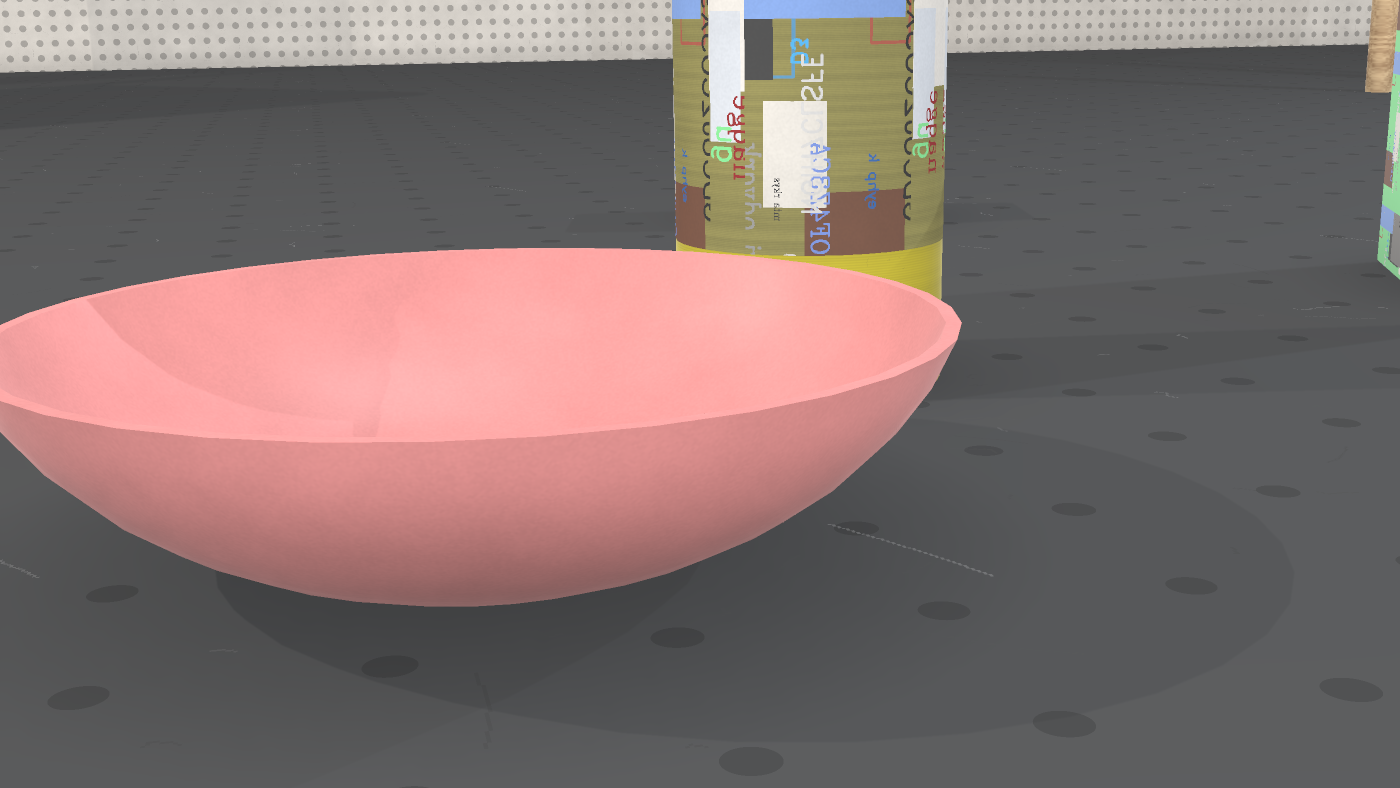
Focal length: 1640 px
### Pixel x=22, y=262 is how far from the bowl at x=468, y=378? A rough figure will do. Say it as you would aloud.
Thirty-nine centimetres.

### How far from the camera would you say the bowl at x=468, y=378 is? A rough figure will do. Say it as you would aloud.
Forty centimetres.

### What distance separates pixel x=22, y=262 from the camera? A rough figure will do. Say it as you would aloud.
Seventy-one centimetres.

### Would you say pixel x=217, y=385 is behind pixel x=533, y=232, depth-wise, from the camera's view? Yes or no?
No.

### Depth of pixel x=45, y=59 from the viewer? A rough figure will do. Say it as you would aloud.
Two hundred ninety-one centimetres.

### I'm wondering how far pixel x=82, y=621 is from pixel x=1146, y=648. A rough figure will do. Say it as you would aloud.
Eighteen centimetres.

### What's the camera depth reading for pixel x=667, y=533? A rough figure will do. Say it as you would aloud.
Twenty-six centimetres.

